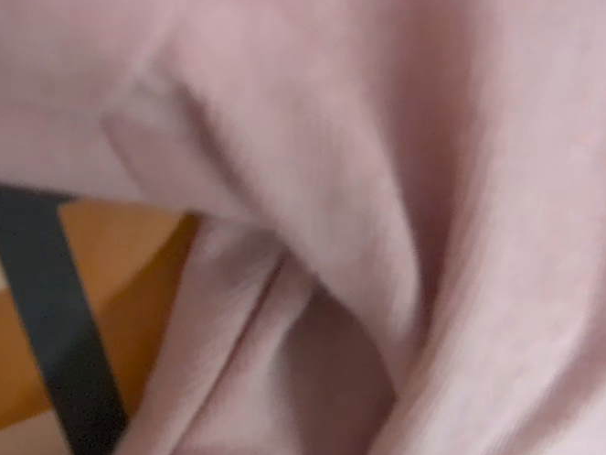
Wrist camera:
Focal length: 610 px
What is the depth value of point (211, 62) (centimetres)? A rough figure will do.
6

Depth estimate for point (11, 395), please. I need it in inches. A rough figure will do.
3

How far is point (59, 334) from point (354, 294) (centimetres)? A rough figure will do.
3

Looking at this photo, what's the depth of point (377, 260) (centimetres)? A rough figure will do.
7

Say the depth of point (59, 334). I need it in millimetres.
69

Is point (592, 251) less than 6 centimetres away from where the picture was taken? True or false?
False.

